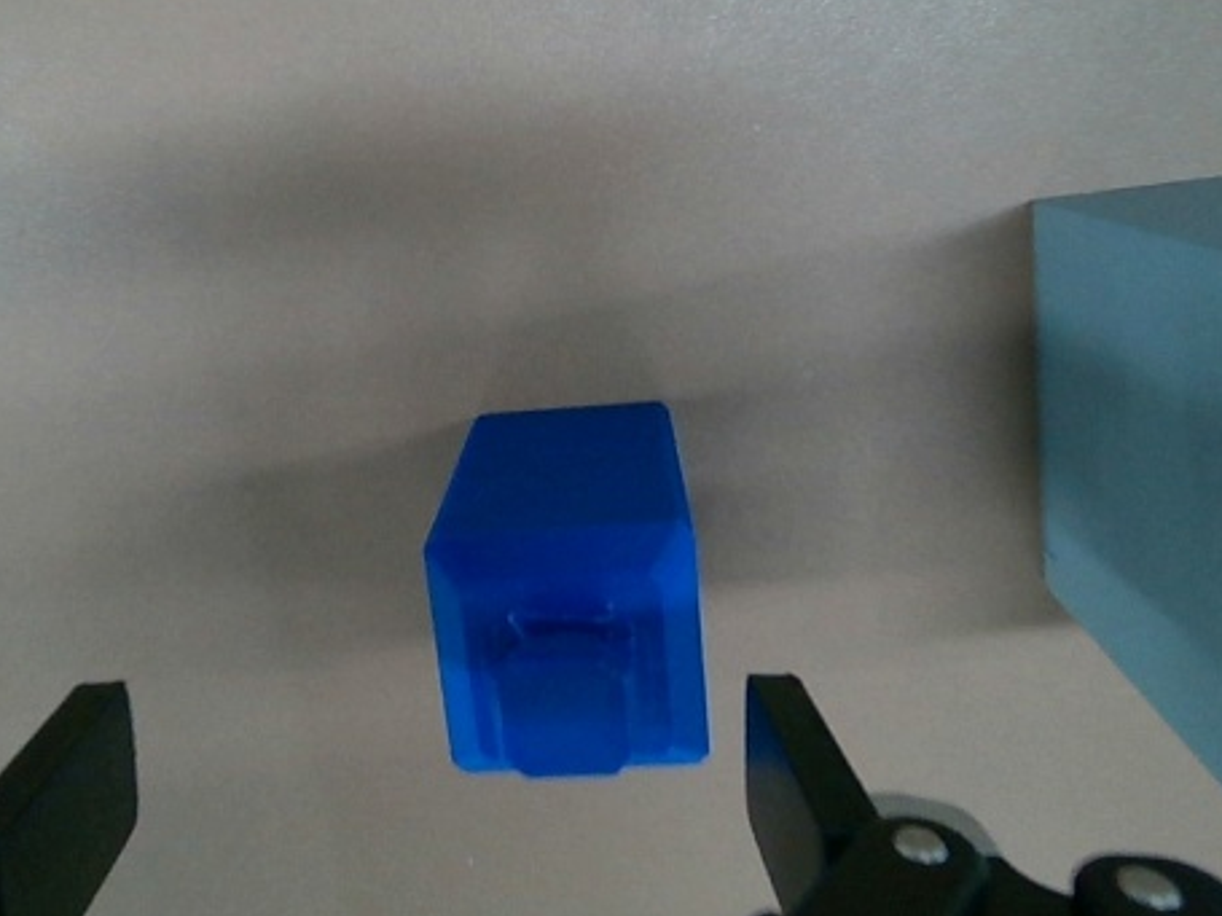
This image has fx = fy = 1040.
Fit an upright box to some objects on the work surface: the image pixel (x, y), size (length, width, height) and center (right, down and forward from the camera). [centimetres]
blue plastic block: [559, 549]; [4.4, 4.3, 8.2]; [-0.7, 2.0, 20.6] cm

